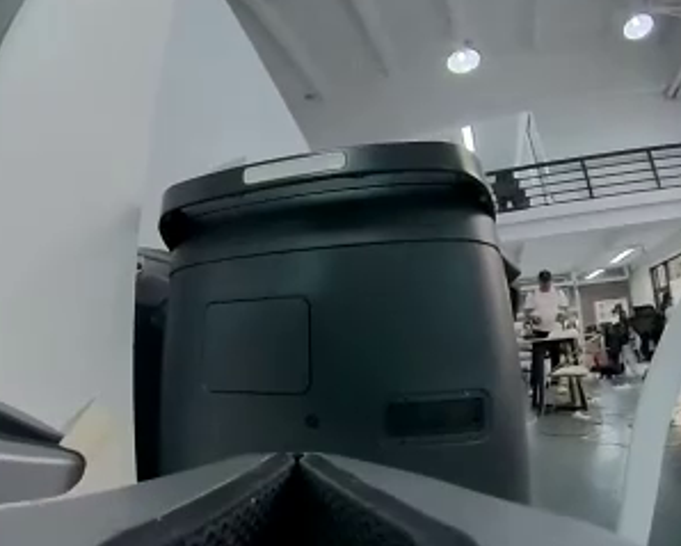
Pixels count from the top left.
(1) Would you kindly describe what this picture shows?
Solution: A large dark machine-like object with rounded edges stands close in front of a gripper, with a bright, high-ceilinged workspace and a person by a table in the background.
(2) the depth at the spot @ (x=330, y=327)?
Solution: 16.7 inches
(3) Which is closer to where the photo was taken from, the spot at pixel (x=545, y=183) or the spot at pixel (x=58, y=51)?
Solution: the spot at pixel (x=58, y=51)
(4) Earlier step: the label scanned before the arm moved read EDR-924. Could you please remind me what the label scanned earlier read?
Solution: The label scanned earlier read EDR-924.
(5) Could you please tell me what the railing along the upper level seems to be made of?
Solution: The railing seems to be made of dark metal.
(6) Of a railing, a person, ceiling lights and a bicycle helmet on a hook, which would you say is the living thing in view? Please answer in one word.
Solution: Person
